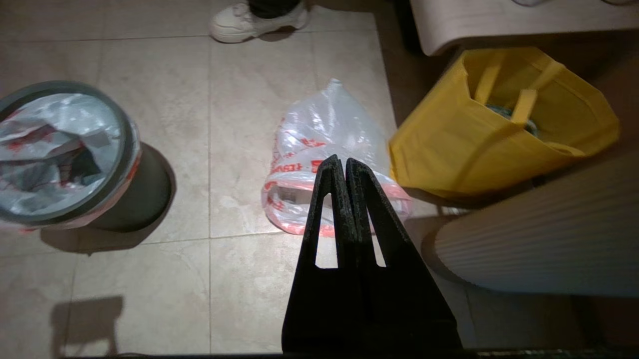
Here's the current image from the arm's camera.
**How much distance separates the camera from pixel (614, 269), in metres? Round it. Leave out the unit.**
0.34

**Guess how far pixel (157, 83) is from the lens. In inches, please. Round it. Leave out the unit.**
35

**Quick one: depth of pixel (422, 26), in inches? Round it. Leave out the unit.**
23

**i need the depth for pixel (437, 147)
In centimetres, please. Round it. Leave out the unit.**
64

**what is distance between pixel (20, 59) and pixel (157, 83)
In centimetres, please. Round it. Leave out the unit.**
40

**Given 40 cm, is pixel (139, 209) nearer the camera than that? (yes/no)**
no

